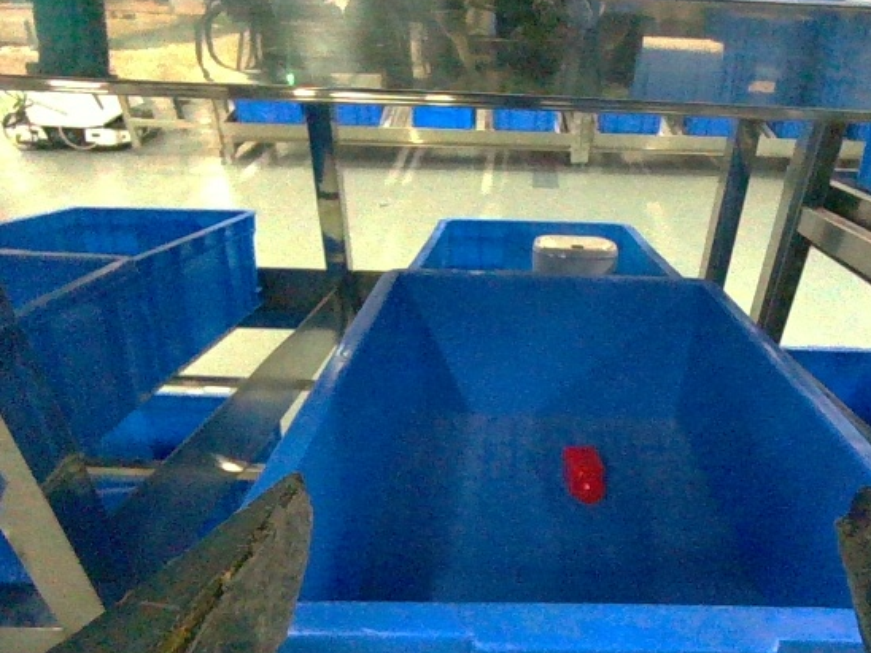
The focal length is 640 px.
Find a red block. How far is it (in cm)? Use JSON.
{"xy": [587, 472], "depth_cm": 59.3}
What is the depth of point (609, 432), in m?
0.718
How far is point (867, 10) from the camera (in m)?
0.251
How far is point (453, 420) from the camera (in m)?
0.725
